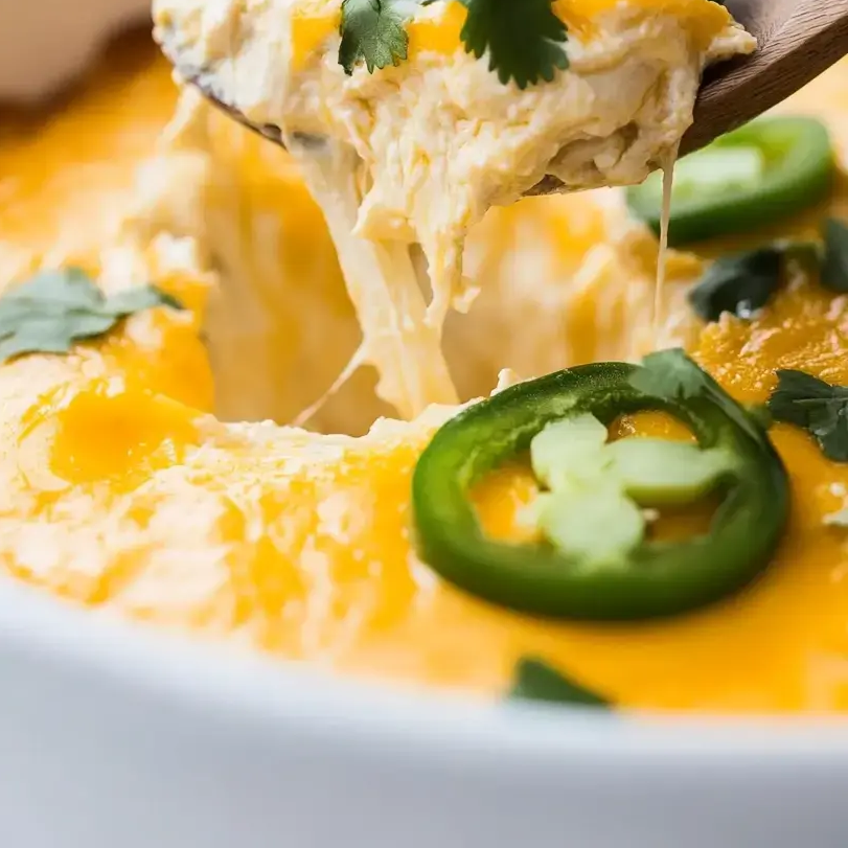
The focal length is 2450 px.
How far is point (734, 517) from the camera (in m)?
0.228
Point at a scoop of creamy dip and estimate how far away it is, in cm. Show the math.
Position in the image: (433, 93)
Endpoints: (160, 42), (675, 140)
Size in pixels = sqrt((675 - 160)^2 + (140 - 42)^2) = 524 px
Actual size ≈ 5.4 cm
Distance = focal length * actual size / size in pixels = 2450 * 5.4 / 524 = 25.2 cm
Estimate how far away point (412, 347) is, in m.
0.276
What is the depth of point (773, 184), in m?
0.280
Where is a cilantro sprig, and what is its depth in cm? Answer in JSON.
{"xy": [49, 316], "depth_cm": 27.7}
